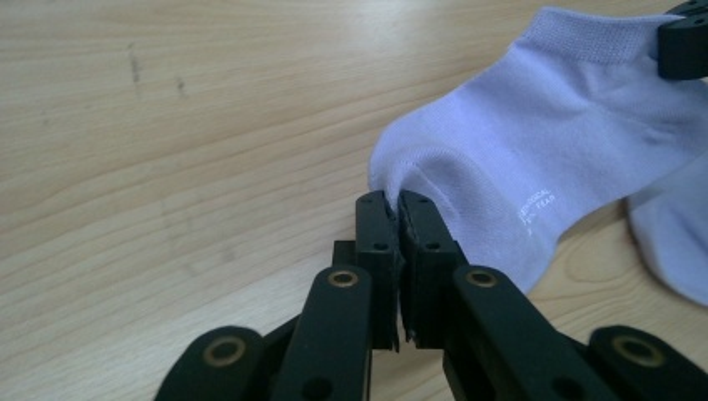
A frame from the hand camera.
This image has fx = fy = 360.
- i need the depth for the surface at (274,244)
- about 162 mm
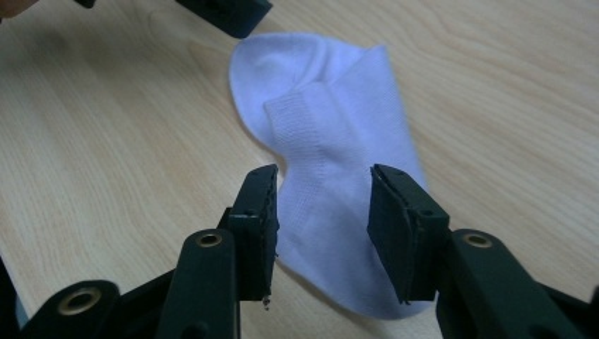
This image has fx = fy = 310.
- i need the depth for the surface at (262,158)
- about 146 mm
